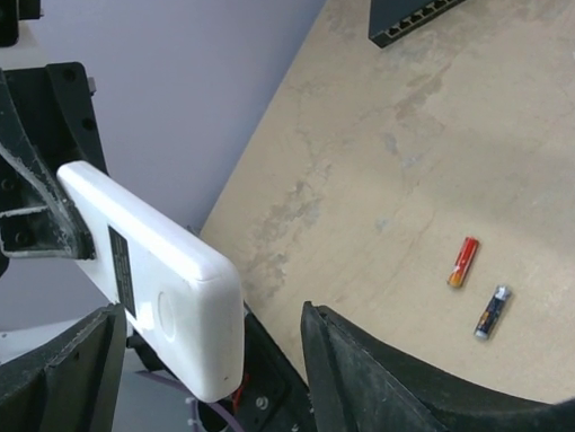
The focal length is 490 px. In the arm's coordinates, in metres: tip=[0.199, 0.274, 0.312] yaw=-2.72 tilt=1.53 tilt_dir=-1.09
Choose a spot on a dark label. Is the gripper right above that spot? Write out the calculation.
Dark label: pixel (120, 243)
Where the gripper would land: (213, 301)
Gap right in the picture ≈ -0.036 m
Gap up in the picture ≈ 0.036 m
Picture right, in the arm's axes = (cos(yaw), sin(yaw)) = (cos(-2.72), sin(-2.72)) = (-0.912, -0.409)
Picture up, in the arm's axes = (-sin(yaw), cos(yaw)) = (0.409, -0.912)
Move = gap right × picture right + gap up × picture up = -0.036 × (-0.912, -0.409) + 0.036 × (0.409, -0.912) = (0.048, -0.018) m
Target = tip + move = (0.199, 0.274) + (0.048, -0.018) = (0.247, 0.256) m
Distance to move = √(0.048² + (-0.018)²) = 0.051 m
Lined up (within 0.02 m)? 0.051 ≥ 0.02, so no
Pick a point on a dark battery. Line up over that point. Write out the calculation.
Dark battery: pixel (494, 309)
Where the gripper would land: (213, 301)
Gap right in the picture ≈ -0.041 m, after correcting for the viewing angle (in raw pixels, the point is right of the landing spot)
Gap up in the picture ≈ 0.103 m
Picture right, in the arm's axes = (cos(yaw), sin(yaw)) = (cos(-2.72), sin(-2.72)) = (-0.912, -0.409)
Picture up, in the arm's axes = (-sin(yaw), cos(yaw)) = (0.409, -0.912)
Move = gap right × picture right + gap up × picture up = -0.041 × (-0.912, -0.409) + 0.103 × (0.409, -0.912) = (0.080, -0.077) m
Target = tip + move = (0.199, 0.274) + (0.080, -0.077) = (0.279, 0.197) m
Distance to move = √(0.080² + (-0.077)²) = 0.111 m
Lined up before the move (within 0.02 m)? 0.111 ≥ 0.02, so no
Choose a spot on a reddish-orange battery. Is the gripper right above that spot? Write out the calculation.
Reddish-orange battery: pixel (468, 250)
Where the gripper would land: (213, 301)
Gap right in the picture ≈ -0.042 m, after correcting for the viewing angle (in raw pixels, the point is right of the landing spot)
Gap up in the picture ≈ 0.156 m
Picture right, in the arm's axes = (cos(yaw), sin(yaw)) = (cos(-2.72), sin(-2.72)) = (-0.912, -0.409)
Picture up, in the arm's axes = (-sin(yaw), cos(yaw)) = (0.409, -0.912)
Move = gap right × picture right + gap up × picture up = -0.042 × (-0.912, -0.409) + 0.156 × (0.409, -0.912) = (0.102, -0.125) m
Target = tip + move = (0.199, 0.274) + (0.102, -0.125) = (0.301, 0.149) m
Distance to move = √(0.102² + (-0.125)²) = 0.161 m
Lined up (within 0.02 m)? 0.161 ≥ 0.02, so no
